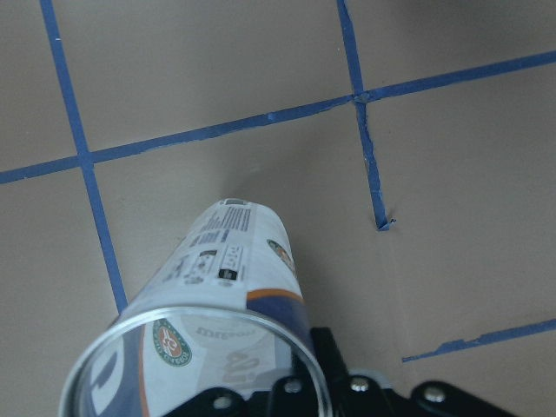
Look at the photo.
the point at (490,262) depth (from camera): 364 millimeters
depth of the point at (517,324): 370 millimeters
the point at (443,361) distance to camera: 372 millimeters
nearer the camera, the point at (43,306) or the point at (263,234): The point at (263,234)
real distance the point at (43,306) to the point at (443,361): 369 millimeters
